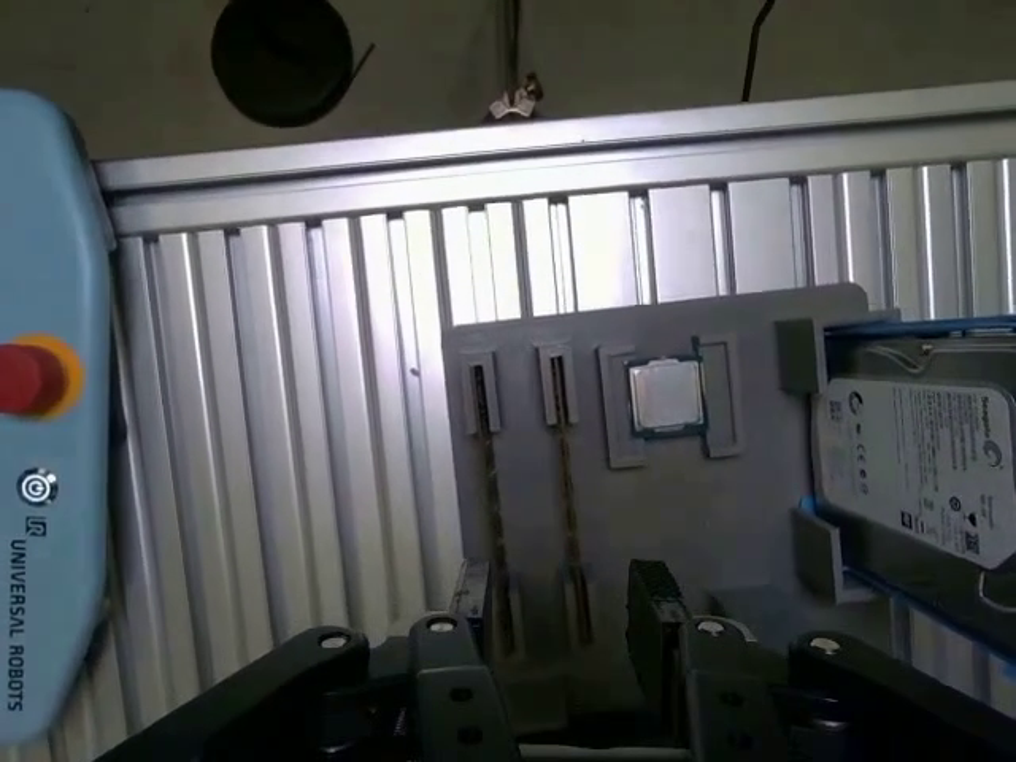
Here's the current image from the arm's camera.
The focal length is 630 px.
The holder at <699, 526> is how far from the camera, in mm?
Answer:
307
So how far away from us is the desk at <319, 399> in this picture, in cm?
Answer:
30.9
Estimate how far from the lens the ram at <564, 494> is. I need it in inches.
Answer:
12.0
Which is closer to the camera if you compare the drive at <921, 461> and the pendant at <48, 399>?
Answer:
drive
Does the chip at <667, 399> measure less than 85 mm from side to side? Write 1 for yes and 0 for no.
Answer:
1
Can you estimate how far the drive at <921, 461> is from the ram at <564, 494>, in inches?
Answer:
5.9
